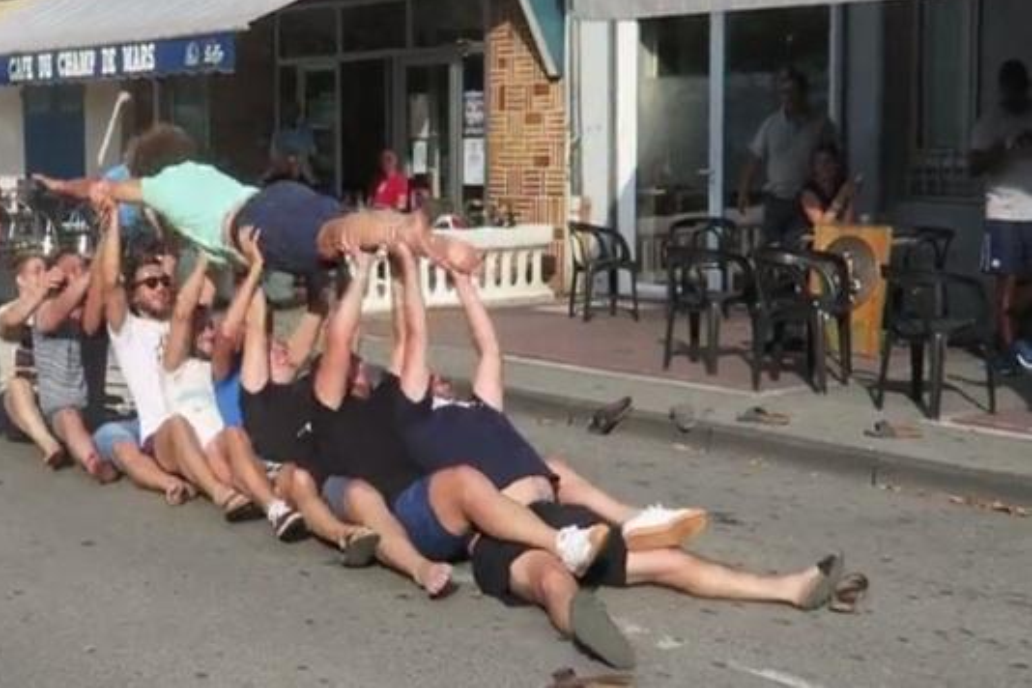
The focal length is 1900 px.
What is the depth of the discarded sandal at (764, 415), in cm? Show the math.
Edge pixels: (738, 414), (791, 420)
Actual size ≈ 28.5 cm
Size in the image = √((791 - 738)² + (420 - 414)²) = 53 px
Distance from the camera = focal length · actual size / size in the image = 1900 · 28.5 / 53 = 1021.7 cm
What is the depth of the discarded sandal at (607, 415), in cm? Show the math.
Edge pixels: (627, 395), (593, 432)
Actual size ≈ 27.7 cm
Size in the image = √((627 - 593)² + (432 - 395)²) = 50 px
Distance from the camera = focal length · actual size / size in the image = 1900 · 27.7 / 50 = 1052.6 cm
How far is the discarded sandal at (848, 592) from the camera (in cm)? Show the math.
Edge pixels: (860, 572), (839, 612)
Actual size ≈ 15.7 cm
Size in the image = √((860 - 839)² + (612 - 572)²) = 45 px
Distance from the camera = focal length · actual size / size in the image = 1900 · 15.7 / 45 = 662.9 cm
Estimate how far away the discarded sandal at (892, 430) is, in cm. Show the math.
Edge pixels: (863, 431), (922, 432)
Actual size ≈ 29.9 cm
Size in the image = √((922 - 863)² + (432 - 431)²) = 59 px
Distance from the camera = focal length · actual size / size in the image = 1900 · 29.9 / 59 = 962.9 cm
